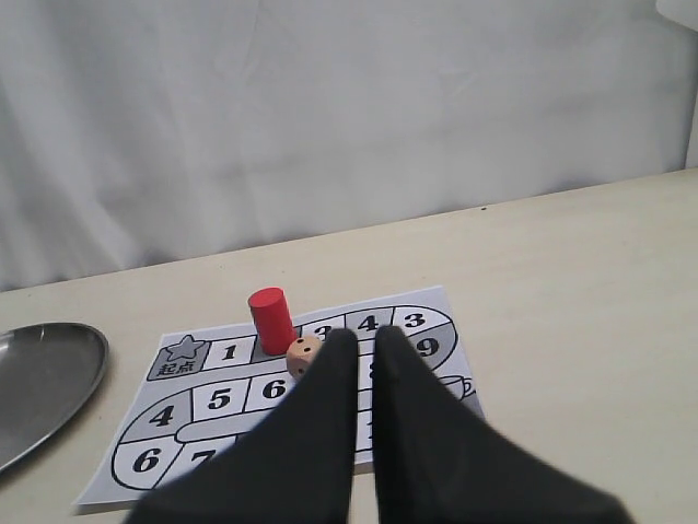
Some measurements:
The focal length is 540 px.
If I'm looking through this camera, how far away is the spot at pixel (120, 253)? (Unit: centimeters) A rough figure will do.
Around 76cm.
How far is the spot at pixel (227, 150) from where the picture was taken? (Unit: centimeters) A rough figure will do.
69cm, roughly.
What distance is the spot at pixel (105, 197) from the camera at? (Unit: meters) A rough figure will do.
I'd estimate 0.72m.
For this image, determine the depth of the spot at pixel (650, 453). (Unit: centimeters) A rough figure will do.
It's 34cm away.
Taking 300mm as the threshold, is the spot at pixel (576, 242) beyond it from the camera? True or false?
True
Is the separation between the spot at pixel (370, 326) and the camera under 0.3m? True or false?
False
